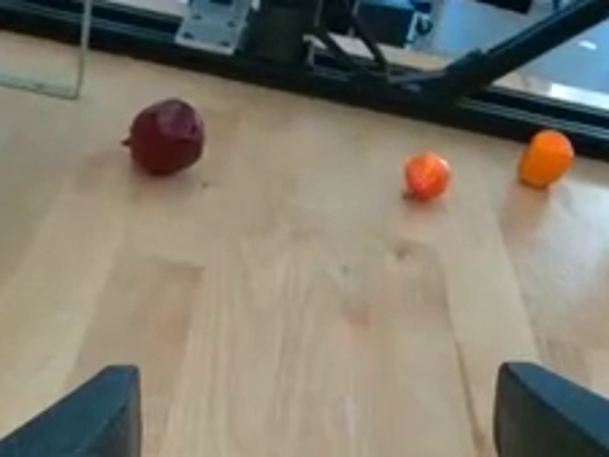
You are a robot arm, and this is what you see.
> How wide does the dark red ball measure?
roughly 0.047 meters
> How far away from the viewer does the dark red ball sit?
roughly 0.537 meters
